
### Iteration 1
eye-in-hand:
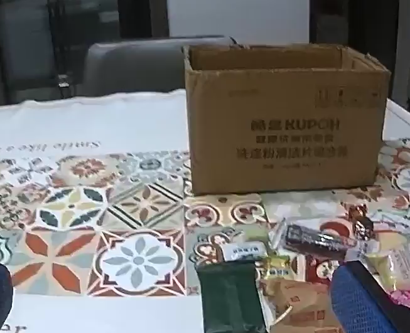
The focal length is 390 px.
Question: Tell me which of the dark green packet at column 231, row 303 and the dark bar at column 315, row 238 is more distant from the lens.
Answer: the dark bar


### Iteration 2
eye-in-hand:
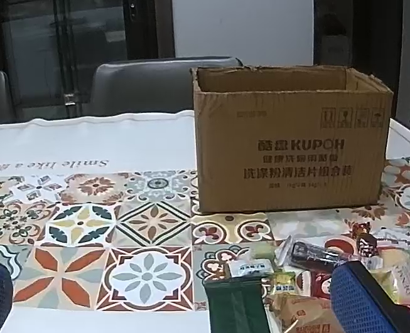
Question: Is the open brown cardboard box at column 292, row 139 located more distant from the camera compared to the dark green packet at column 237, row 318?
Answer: yes

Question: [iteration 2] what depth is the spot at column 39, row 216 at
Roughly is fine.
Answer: approximately 0.47 metres


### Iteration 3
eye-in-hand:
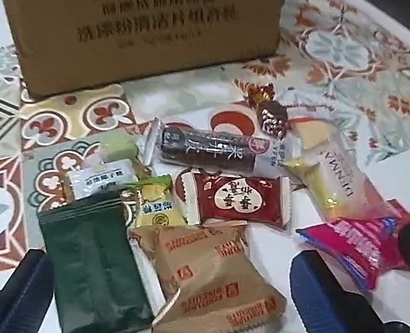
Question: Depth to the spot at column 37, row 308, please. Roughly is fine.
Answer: approximately 0.10 metres

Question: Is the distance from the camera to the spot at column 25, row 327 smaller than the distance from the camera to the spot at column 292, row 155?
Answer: yes


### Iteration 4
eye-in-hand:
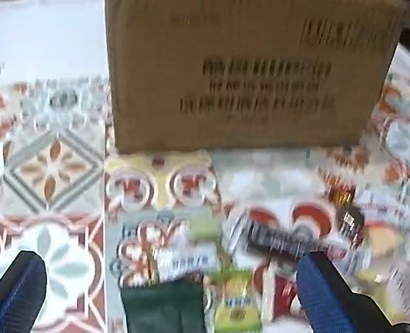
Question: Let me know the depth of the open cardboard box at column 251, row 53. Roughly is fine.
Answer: approximately 0.27 metres


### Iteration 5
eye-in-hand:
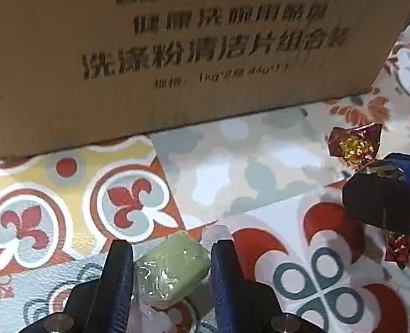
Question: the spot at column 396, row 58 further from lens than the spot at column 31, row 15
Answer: yes

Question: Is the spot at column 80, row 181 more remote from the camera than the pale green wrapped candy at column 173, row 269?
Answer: yes


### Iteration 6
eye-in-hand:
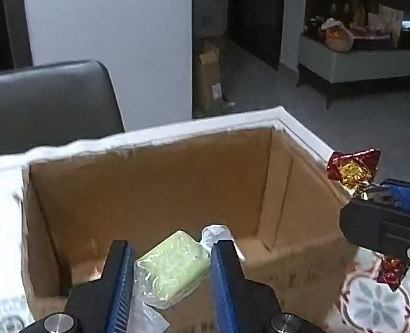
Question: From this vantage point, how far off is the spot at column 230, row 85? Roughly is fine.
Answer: approximately 2.64 metres

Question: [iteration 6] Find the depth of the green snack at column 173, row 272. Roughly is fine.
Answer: approximately 0.13 metres

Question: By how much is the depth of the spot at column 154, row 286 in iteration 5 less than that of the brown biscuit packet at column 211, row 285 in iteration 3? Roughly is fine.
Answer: 0.04 metres

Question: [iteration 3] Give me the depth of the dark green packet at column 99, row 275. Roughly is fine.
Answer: approximately 0.19 metres

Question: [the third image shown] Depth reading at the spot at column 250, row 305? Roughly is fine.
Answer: approximately 0.17 metres

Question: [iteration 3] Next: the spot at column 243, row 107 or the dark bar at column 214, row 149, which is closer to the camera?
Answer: the dark bar at column 214, row 149

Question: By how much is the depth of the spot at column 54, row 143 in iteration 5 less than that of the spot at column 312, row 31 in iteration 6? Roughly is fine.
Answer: 2.21 metres

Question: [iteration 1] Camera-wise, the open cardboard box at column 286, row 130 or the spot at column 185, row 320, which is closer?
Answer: the spot at column 185, row 320

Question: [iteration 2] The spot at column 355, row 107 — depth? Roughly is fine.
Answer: approximately 0.41 metres

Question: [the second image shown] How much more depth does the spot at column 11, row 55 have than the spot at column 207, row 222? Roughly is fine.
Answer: approximately 1.14 metres

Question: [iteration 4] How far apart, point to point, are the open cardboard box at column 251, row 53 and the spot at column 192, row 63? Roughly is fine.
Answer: approximately 0.04 metres

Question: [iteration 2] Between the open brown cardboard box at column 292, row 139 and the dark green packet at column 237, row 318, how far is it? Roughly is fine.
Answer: approximately 0.21 metres

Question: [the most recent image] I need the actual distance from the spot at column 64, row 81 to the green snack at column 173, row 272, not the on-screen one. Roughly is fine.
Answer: approximately 0.58 metres

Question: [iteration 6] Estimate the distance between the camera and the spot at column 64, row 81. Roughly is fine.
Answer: approximately 0.63 metres

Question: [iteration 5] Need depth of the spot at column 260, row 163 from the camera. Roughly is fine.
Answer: approximately 0.20 metres

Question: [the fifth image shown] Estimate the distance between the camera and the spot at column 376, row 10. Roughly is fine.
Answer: approximately 0.17 metres

